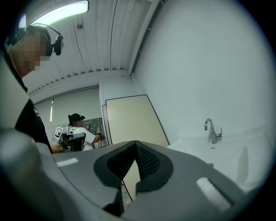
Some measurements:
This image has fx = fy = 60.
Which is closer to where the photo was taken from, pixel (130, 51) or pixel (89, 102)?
pixel (130, 51)
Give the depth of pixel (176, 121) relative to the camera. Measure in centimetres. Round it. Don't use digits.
eighty-five centimetres
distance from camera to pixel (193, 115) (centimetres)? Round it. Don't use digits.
sixty-one centimetres
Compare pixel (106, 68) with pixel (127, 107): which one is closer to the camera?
pixel (127, 107)
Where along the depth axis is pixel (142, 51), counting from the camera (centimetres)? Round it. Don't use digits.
one hundred twenty-nine centimetres
